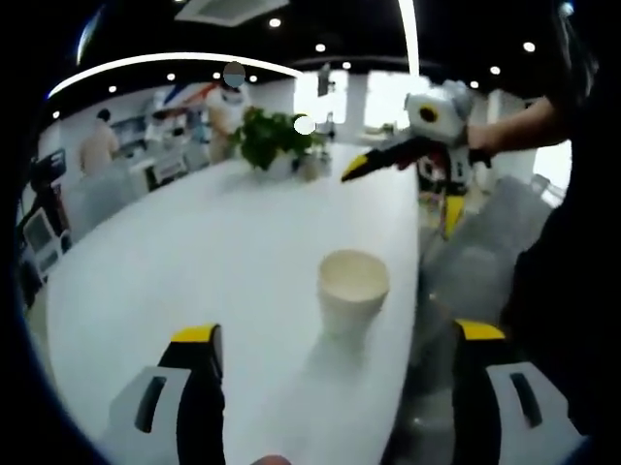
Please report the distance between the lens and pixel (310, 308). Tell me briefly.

The camera is separated from pixel (310, 308) by 0.30 meters.

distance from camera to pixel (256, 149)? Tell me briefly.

The range from the camera to pixel (256, 149) is 0.70 meters.

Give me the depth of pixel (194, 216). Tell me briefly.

Measured from the camera, pixel (194, 216) is 0.53 meters away.

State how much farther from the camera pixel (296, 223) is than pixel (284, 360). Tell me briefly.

With pixel (284, 360) set to zero depth, pixel (296, 223) sits at 0.29 meters.

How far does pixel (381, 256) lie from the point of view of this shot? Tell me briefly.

Pixel (381, 256) is at a depth of 0.41 meters.

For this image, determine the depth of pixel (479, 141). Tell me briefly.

Looking through the camera, pixel (479, 141) is about 0.22 meters away.

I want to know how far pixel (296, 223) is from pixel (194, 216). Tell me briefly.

Measured in 3D, the distance from pixel (296, 223) to pixel (194, 216) is 0.33 meters.

